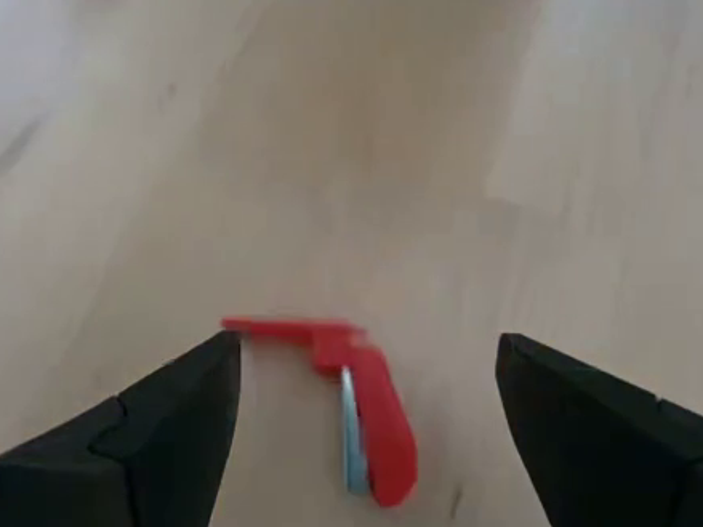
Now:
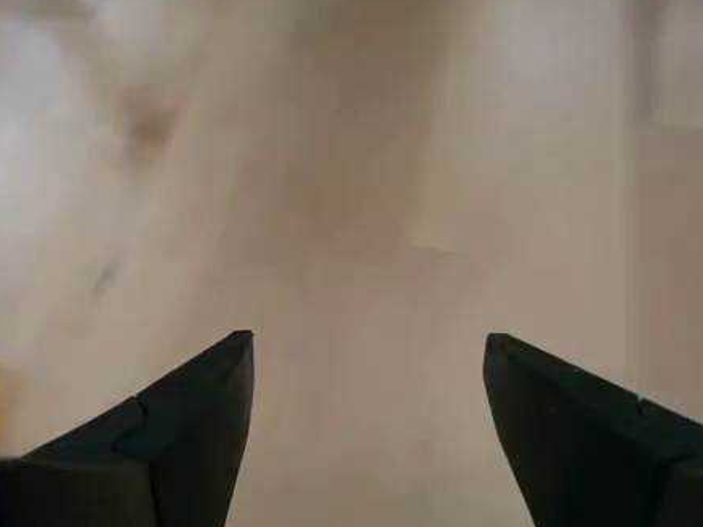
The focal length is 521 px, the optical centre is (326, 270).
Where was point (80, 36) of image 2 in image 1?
out of view
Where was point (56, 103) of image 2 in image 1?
out of view
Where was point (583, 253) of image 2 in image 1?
out of view
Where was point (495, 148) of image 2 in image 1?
[621, 78]
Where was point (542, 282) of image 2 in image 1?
[658, 284]
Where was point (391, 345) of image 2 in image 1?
[433, 332]
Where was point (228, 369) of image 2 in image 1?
on the gripper
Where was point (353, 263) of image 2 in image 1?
[395, 199]
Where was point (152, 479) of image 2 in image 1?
on the gripper
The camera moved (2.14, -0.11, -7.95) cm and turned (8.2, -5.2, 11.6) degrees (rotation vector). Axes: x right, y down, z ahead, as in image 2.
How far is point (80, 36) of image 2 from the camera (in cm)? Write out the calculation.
Match in image 1: out of view, so can't triangulate
Estimated depth ≈ 34.2 cm
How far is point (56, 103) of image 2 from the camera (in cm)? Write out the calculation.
Match in image 1: out of view, so can't triangulate
Estimated depth ≈ 31.8 cm
